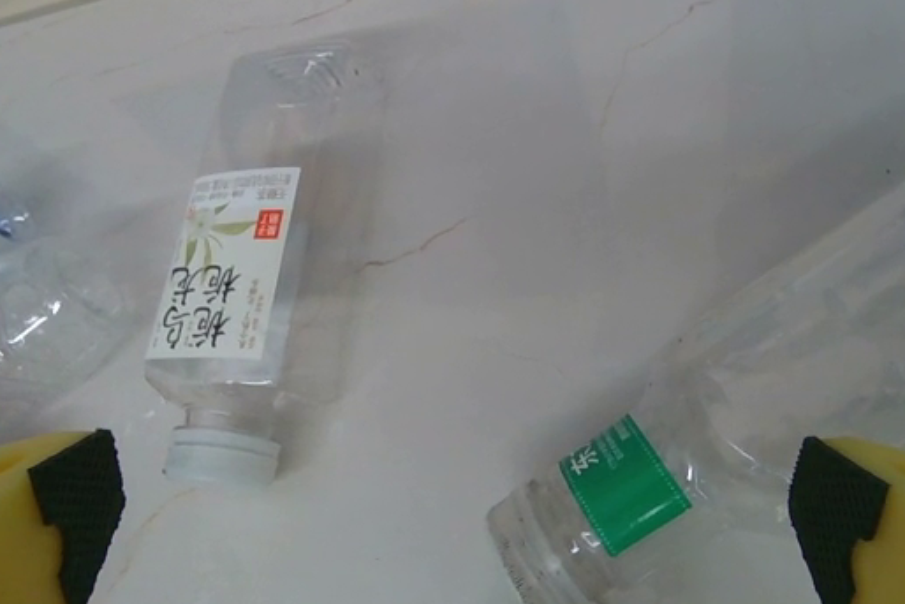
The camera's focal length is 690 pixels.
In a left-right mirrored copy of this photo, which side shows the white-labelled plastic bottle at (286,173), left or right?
right
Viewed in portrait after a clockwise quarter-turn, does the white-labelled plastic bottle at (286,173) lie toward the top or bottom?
top
